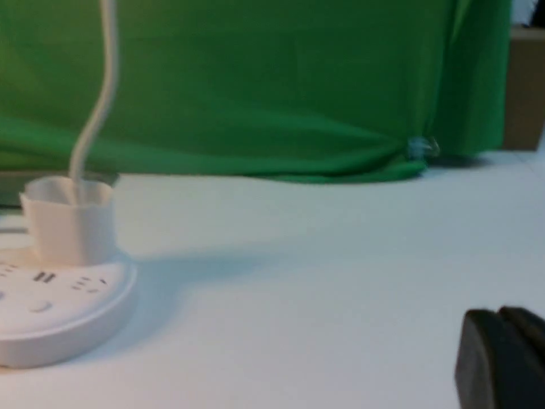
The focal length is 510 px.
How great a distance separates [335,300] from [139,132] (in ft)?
1.178

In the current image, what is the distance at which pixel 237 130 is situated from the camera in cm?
64.7

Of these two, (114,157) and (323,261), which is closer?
(323,261)

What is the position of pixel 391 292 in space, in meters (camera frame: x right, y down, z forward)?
(0.102, 0.076, 0.436)

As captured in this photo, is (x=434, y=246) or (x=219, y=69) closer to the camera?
(x=434, y=246)

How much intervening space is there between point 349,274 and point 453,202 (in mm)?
212

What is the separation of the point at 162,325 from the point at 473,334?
33.6 centimetres

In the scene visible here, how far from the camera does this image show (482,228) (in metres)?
0.544

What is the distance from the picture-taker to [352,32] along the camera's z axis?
58.9cm

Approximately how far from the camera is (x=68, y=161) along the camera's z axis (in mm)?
665

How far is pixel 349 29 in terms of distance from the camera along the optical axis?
0.588m

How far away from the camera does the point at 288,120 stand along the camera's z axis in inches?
25.14

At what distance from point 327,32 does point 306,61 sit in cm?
4.1

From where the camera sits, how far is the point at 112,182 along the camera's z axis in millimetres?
647

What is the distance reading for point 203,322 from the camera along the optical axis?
0.403 metres

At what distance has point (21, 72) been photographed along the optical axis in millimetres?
640

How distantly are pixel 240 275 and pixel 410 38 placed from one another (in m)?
0.344

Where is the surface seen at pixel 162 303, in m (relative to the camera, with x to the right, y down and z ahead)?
(-0.090, 0.081, 0.427)

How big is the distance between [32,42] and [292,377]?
0.502 metres

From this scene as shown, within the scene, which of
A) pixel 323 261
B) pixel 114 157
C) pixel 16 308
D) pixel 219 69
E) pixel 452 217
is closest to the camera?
pixel 16 308

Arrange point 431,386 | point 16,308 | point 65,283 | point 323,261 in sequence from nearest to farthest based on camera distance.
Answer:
point 431,386
point 16,308
point 65,283
point 323,261

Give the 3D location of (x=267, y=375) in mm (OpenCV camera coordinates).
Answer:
(-3, 116, 351)

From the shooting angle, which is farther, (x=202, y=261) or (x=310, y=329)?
(x=202, y=261)
